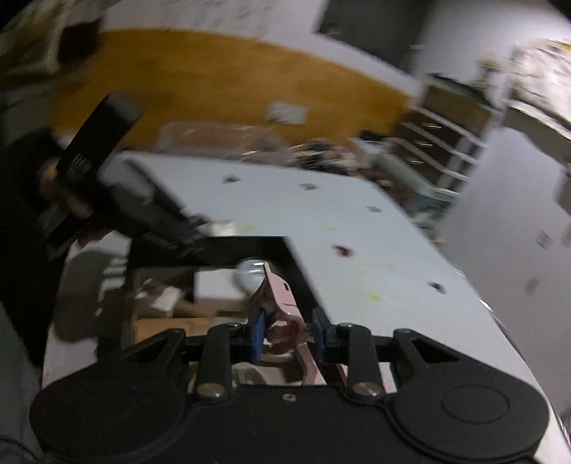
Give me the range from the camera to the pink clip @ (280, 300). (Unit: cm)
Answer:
Close to 13.6 centimeters.
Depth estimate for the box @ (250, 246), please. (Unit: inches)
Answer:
11.6 inches.
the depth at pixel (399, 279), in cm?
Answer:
Its depth is about 42.3 centimeters.
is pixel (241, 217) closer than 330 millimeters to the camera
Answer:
no
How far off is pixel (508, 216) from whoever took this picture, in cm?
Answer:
Its depth is about 83.2 centimeters.
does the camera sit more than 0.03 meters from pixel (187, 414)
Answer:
yes
